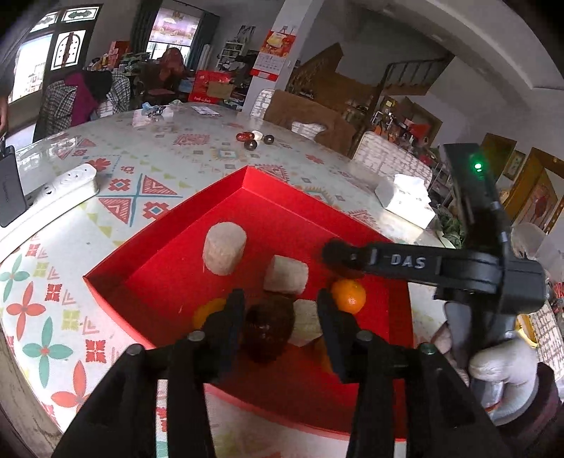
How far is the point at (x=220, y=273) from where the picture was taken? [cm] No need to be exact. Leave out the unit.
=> 17
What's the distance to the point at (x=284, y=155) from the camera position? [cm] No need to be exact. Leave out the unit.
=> 46
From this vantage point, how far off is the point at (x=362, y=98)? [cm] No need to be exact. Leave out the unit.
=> 315
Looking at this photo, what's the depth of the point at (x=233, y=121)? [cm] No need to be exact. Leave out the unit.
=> 58
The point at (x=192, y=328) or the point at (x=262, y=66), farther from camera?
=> point at (x=262, y=66)
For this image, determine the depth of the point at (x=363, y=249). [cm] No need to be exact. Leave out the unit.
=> 15
